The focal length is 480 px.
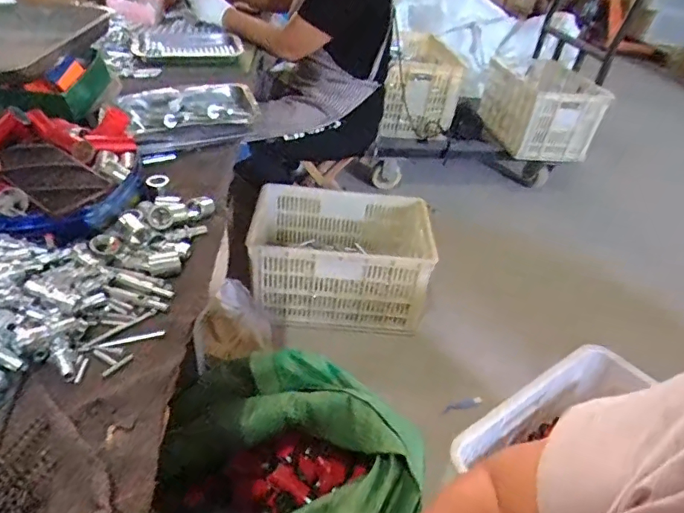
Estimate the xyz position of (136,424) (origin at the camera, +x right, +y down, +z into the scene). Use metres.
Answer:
(-0.172, 0.140, 0.401)

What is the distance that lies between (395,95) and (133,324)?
5.368 feet

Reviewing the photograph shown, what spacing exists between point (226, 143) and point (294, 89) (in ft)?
2.67

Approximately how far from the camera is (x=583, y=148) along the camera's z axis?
1897 mm

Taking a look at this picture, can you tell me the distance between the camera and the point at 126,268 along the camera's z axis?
1.781 feet

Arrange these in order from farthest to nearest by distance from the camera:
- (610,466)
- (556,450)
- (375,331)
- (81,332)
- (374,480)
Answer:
(375,331) > (374,480) > (81,332) > (556,450) > (610,466)

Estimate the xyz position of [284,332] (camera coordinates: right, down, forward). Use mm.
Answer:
(-163, 215, 1349)

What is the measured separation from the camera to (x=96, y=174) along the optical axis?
0.58 m

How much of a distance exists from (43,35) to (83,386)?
75.7 centimetres

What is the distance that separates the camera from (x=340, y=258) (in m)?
1.20

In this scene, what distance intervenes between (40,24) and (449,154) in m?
1.50

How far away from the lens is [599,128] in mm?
1891

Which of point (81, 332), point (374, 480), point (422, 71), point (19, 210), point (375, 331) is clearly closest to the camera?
point (81, 332)

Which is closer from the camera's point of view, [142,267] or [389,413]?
[142,267]

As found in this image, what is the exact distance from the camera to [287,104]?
1421 millimetres

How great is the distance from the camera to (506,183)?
2087 millimetres

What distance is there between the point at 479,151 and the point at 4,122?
5.690 feet

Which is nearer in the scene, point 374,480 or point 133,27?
point 374,480

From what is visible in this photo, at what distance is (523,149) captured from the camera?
1.94 m

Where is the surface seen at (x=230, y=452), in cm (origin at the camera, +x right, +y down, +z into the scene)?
(-17.9, 31.5, 76.8)

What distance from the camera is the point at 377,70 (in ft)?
4.89

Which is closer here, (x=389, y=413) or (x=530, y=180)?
(x=389, y=413)

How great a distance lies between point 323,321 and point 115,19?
1.08 meters
